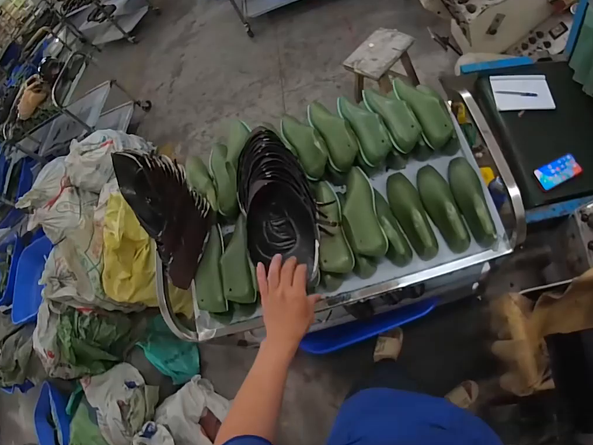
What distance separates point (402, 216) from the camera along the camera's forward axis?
865mm

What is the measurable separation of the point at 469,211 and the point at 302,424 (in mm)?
1251

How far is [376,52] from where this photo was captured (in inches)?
61.27

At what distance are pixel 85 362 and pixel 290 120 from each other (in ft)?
5.557

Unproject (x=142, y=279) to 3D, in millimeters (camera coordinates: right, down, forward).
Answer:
(-713, 242, 1524)

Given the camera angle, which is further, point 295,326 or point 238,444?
point 295,326

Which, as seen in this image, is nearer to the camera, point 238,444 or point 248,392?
point 238,444

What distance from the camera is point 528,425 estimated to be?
1171mm

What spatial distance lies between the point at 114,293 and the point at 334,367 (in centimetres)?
108.7

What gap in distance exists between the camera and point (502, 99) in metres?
1.018

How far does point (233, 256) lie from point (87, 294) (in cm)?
116.9

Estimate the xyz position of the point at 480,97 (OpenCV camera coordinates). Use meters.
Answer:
(0.613, -0.447, 1.067)

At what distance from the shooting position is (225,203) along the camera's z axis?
0.971m

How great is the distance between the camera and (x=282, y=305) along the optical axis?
627mm

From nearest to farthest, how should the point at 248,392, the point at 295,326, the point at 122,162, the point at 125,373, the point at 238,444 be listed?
the point at 238,444 → the point at 248,392 → the point at 295,326 → the point at 122,162 → the point at 125,373

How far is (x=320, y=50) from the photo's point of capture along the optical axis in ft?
7.298

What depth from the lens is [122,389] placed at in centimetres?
163.8

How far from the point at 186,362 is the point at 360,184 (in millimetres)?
1362

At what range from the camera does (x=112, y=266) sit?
1.522 m

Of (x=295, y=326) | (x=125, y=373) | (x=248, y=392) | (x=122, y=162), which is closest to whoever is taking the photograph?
(x=248, y=392)

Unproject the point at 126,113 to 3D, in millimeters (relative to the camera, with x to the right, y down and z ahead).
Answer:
(-1430, -894, 2635)

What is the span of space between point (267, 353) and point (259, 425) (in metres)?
0.126

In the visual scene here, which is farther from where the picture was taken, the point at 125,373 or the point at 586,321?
the point at 125,373
